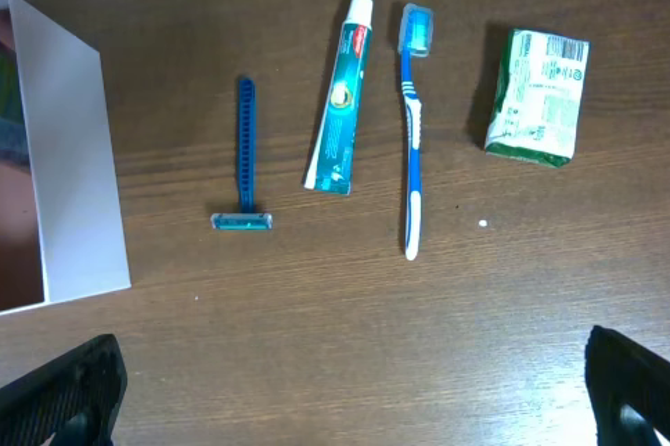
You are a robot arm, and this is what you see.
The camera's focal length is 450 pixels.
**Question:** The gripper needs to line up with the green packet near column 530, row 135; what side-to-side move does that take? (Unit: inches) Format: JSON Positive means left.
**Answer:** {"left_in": -5.1}

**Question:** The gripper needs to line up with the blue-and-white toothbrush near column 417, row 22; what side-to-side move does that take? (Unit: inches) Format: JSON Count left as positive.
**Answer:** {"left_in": -2.2}

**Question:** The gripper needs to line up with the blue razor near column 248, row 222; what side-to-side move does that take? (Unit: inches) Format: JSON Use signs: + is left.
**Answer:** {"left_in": 2.6}

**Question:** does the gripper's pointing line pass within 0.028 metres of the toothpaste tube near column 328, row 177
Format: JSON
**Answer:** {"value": false}

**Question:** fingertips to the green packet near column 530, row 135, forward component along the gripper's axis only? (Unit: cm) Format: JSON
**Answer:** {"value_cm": 22.2}

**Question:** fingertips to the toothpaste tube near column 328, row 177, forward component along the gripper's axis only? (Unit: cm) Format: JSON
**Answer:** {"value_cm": 23.5}

